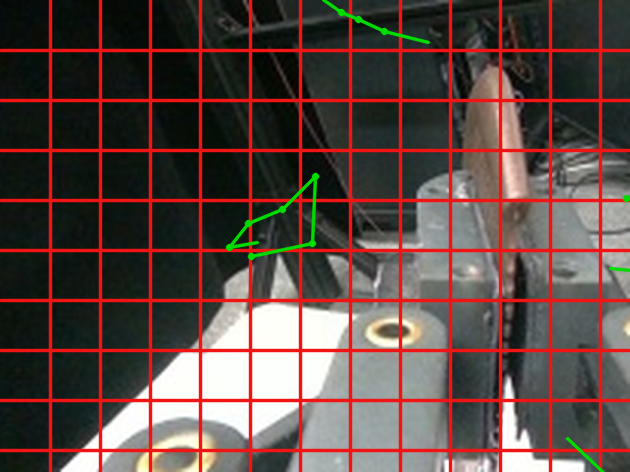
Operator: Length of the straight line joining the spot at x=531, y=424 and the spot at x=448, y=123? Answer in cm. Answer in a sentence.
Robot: The distance separating the spot at x=531, y=424 and the spot at x=448, y=123 is roughly 156.9 centimeters.
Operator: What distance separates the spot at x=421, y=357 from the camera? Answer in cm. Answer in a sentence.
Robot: The spot at x=421, y=357 has a depth from the camera of 6.8 centimeters.
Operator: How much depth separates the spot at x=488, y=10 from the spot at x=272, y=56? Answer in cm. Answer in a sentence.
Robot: The range offset of the spot at x=272, y=56 beyond the spot at x=488, y=10 is 48.2 centimeters.
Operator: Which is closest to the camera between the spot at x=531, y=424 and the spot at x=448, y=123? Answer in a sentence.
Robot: Checking the spot at x=531, y=424 against the spot at x=448, y=123, the one with less depth is the spot at x=531, y=424.
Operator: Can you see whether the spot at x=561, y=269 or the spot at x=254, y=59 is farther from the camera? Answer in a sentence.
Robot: Of the spot at x=561, y=269 and the spot at x=254, y=59, the one farther from the camera is the spot at x=254, y=59.
